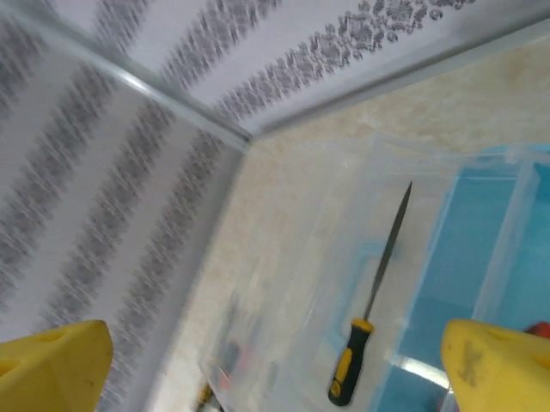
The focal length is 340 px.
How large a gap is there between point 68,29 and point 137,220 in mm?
392

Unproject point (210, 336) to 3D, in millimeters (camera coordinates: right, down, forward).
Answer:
(-113, 221, 584)

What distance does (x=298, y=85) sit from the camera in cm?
58.5

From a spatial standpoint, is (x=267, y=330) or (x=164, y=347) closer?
(x=267, y=330)

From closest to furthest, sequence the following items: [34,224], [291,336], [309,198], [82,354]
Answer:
1. [82,354]
2. [291,336]
3. [309,198]
4. [34,224]

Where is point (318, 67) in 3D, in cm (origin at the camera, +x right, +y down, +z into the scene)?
(6.7, -22.1, 52.3)

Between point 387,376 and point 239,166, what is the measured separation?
0.690m

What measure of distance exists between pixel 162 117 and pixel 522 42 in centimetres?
65.7

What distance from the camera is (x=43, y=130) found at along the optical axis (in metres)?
0.638

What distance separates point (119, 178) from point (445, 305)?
667mm

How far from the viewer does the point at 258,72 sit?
0.593 metres

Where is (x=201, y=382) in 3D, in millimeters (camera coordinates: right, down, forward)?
(-120, 281, 546)

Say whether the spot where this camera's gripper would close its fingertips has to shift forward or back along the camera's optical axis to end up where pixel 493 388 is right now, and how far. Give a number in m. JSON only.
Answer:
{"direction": "back", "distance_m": 0.020}

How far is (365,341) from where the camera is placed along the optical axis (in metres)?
0.237

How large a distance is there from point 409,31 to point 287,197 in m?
0.289

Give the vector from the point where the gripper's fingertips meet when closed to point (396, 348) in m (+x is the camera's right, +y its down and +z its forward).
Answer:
(0.081, 0.057, 0.131)

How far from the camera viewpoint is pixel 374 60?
1.536 feet

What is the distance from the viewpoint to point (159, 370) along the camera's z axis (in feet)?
2.441

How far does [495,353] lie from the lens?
0.237 feet

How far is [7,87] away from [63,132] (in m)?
0.112

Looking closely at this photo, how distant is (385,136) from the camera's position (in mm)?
430

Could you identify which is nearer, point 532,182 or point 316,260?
point 532,182

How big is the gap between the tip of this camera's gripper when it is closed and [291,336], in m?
0.351

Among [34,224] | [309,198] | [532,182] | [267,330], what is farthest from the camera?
[34,224]

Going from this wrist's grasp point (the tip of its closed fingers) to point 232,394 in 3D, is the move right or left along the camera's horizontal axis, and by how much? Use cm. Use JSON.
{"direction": "left", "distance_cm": 6.0}

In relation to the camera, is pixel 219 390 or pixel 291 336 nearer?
pixel 291 336

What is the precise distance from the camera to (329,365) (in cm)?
35.6
